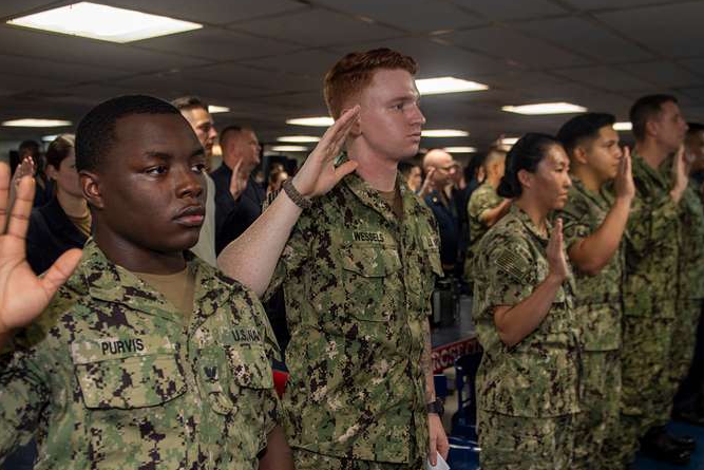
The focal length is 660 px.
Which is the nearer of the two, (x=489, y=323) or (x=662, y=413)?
(x=489, y=323)

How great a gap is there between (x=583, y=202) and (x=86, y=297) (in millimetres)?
2417

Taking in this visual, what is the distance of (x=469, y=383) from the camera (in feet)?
11.0

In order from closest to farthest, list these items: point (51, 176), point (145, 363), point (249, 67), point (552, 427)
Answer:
point (145, 363)
point (552, 427)
point (51, 176)
point (249, 67)

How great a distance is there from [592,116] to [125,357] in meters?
2.62

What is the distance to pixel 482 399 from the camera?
232cm

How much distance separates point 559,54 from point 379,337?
14.4ft

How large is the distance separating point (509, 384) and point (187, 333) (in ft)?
4.69

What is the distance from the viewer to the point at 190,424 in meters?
1.06

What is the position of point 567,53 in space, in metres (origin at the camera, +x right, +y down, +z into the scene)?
(1.72, -1.44, 5.41)

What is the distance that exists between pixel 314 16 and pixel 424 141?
33.6 feet

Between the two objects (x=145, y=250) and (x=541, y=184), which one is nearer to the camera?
(x=145, y=250)

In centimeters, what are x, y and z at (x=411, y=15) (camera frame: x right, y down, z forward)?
(37, -137, 423)

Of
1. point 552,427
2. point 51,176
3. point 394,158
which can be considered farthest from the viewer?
point 51,176

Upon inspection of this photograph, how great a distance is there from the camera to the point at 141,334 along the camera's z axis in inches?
42.2

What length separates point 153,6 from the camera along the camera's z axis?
13.1 feet

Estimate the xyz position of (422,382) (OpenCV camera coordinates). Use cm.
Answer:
(20, 43, 188)

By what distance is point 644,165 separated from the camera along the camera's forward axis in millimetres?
3653

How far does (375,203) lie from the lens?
1.83m

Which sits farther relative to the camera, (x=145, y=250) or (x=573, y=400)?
(x=573, y=400)

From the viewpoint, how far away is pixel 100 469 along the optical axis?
0.98 metres

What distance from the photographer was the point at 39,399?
988 mm

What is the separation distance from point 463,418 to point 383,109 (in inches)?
77.8
